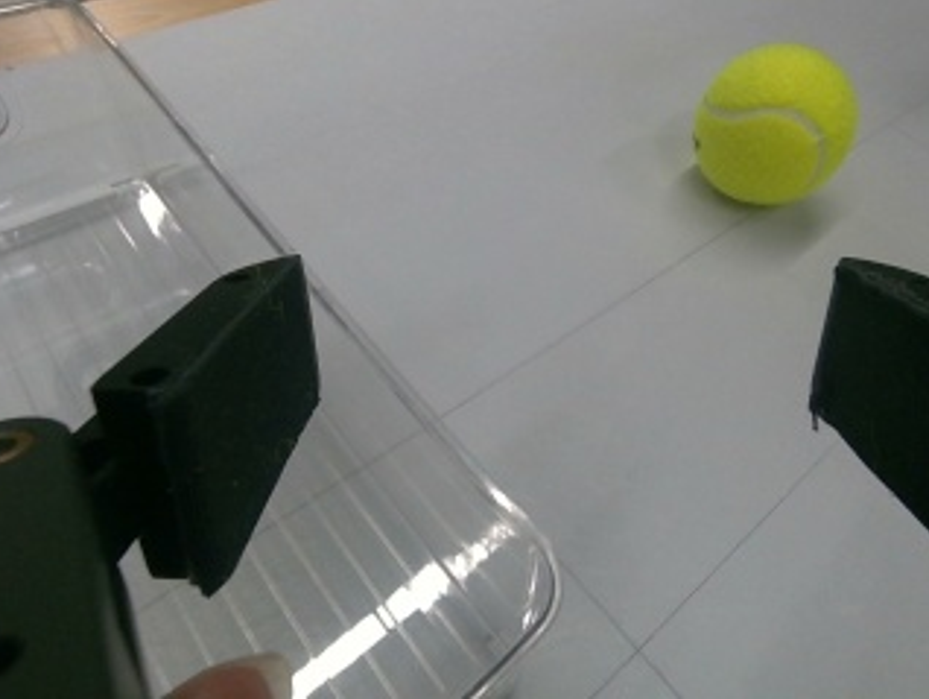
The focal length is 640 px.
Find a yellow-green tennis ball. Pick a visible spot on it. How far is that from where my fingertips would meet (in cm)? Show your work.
Where the fingertips would meet: pixel (554, 320), depth: about 10.8 cm
Yellow-green tennis ball: pixel (778, 109), depth: about 24.7 cm
Ahead = object depth - fingertip depth = 24.7 - 10.8 = 13.9 cm
Right of the fingertips: about 9.4 cm
Down from the fingertips: about -8.9 cm
Distance = sqrt(ahead^2 + right^2 + down^2) = sqrt(13.9^2 + 9.4^2 + (-8.9)^2) = 19.0 cm
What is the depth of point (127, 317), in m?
0.224
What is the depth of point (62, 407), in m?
0.200
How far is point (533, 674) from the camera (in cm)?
16.4
